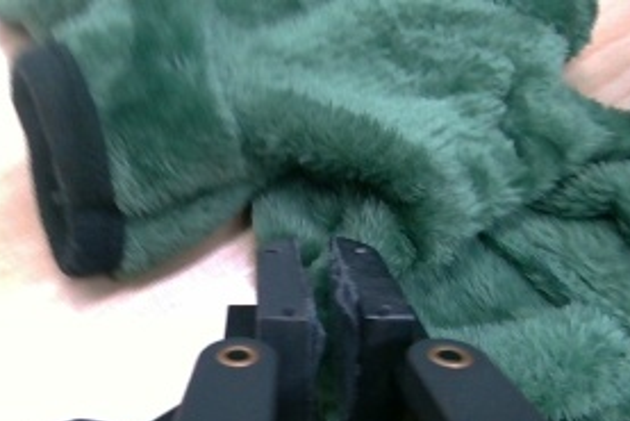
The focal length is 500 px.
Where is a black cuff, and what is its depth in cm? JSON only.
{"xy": [85, 221], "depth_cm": 10.4}
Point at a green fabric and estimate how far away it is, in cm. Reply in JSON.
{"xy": [378, 119], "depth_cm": 11.5}
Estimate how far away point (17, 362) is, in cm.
10.6
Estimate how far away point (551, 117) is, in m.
0.131
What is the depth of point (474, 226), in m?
0.109
